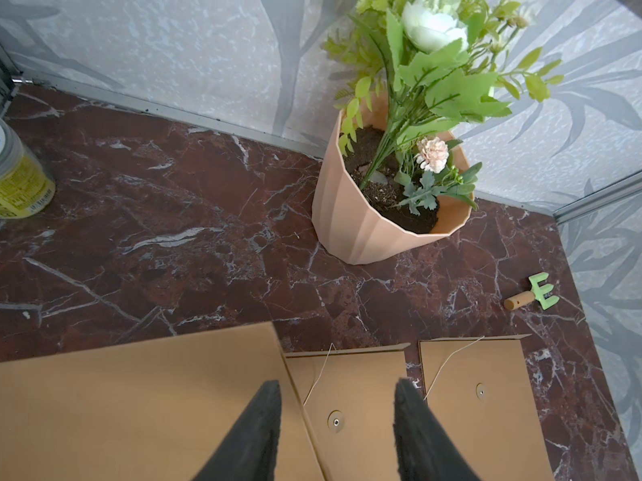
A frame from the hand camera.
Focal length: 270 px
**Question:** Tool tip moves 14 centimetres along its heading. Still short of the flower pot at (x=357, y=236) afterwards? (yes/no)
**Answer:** yes

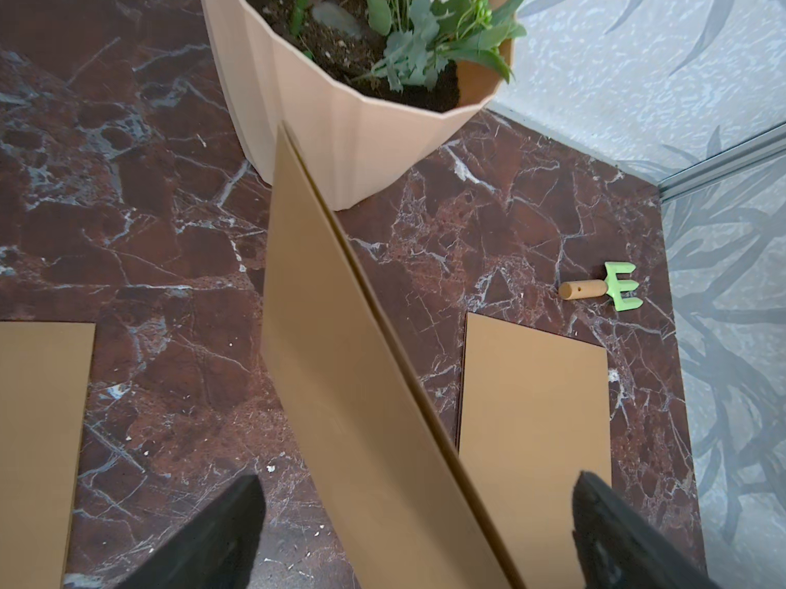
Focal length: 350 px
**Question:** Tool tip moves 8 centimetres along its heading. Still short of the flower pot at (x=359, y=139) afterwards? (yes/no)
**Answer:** yes

